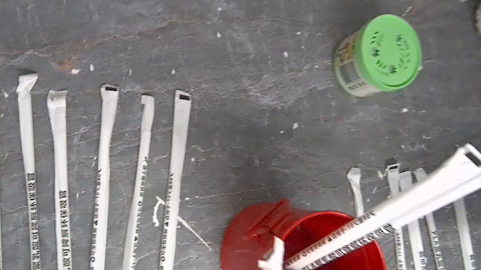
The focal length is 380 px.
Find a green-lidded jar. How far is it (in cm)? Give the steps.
Position in the image: (377, 57)
Endpoints: (368, 22), (385, 91)
Apparent size = √((385 − 368)² + (91 − 22)²) = 71 px
Real size ≈ 6.3 cm
Distance = focal length × real size / apparent size = 380 × 6.3 / 71 = 33.7 cm
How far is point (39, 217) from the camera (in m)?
0.321
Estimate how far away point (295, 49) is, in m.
0.396
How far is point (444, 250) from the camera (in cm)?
43.1
